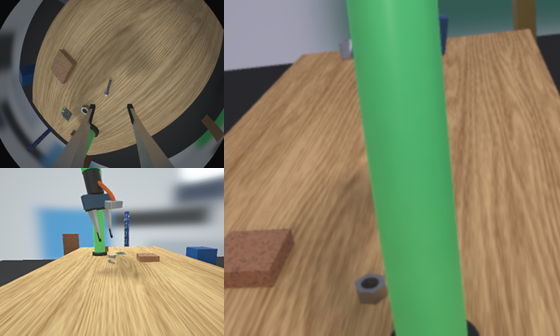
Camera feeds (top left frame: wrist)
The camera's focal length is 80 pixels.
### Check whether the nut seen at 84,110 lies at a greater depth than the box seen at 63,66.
Yes

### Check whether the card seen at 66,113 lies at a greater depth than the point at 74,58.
Yes

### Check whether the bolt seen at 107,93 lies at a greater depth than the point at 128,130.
No

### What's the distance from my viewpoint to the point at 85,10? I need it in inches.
The distance from the camera to the point at 85,10 is 6.7 in.

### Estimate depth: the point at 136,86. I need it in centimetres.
The point at 136,86 lies at roughly 21.4 cm from the camera.

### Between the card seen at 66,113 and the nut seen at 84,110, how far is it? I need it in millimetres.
The straight-line distance between the nut seen at 84,110 and the card seen at 66,113 is 134 mm.

